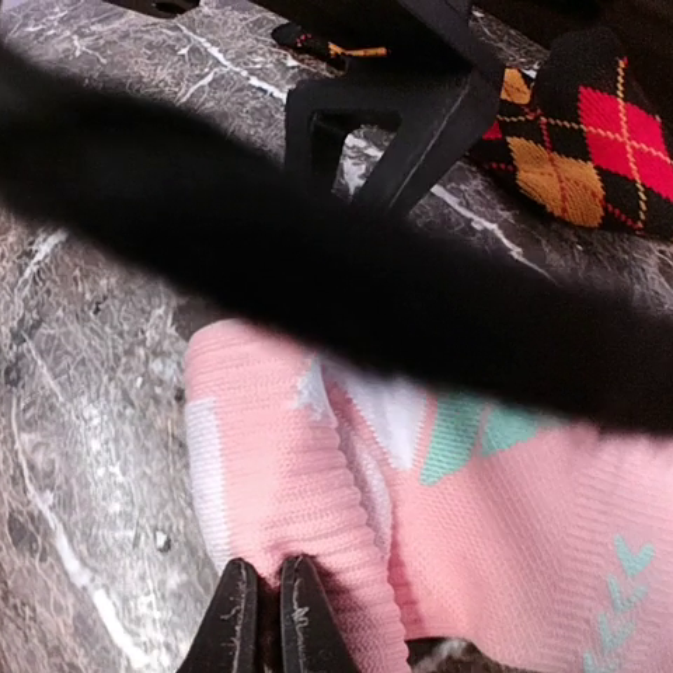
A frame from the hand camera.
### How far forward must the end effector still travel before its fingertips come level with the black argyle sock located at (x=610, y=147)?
0.091 m.

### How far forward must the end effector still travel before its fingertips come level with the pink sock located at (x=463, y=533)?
0.006 m.

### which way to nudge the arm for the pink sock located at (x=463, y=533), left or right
Right.

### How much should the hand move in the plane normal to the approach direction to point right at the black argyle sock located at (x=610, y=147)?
0.125 m right, 0.091 m up.

